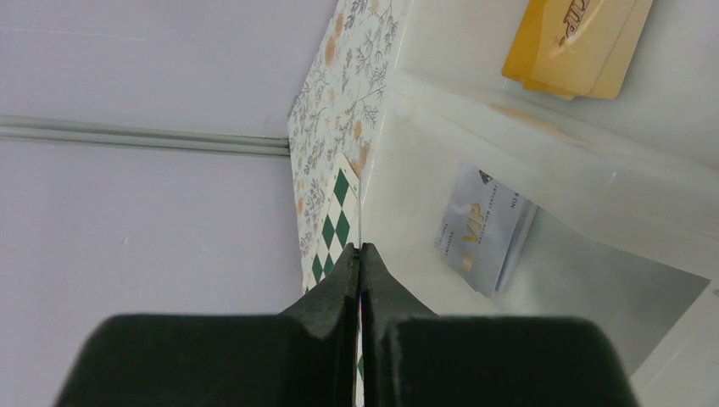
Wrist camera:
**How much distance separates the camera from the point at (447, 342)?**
3.2cm

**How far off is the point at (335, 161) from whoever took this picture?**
48.9cm

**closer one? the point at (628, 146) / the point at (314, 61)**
The point at (628, 146)

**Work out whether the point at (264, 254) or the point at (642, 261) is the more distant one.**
The point at (264, 254)

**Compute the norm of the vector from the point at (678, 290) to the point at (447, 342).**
16.0cm

